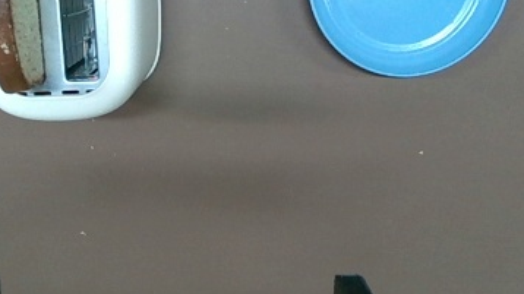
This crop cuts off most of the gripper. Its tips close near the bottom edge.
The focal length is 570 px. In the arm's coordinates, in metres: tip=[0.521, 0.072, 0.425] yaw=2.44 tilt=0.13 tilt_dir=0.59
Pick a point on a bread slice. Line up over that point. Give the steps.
Bread slice: pixel (10, 9)
Going straight down, the gripper lands at: (209, 45)
Offset right in the picture: about -0.118 m
Offset up in the picture: about 0.062 m
Picture right, in the arm's axes = (cos(yaw), sin(yaw)) = (cos(2.44), sin(2.44)) = (-0.764, 0.645)
Picture up, in the arm's axes = (-sin(yaw), cos(yaw)) = (-0.645, -0.764)
Move = offset right * picture right + offset up * picture up = -0.118 * (-0.764, 0.645) + 0.062 * (-0.645, -0.764) = (0.050, -0.123) m
New position = tip + move = (0.521, 0.072) + (0.050, -0.123) = (0.571, -0.051) m
Length of the move = sqrt(0.050^2 + (-0.123)^2) = 0.133 m
Lined up before moving (within 0.02 m)? 0.133 >= 0.02, so no
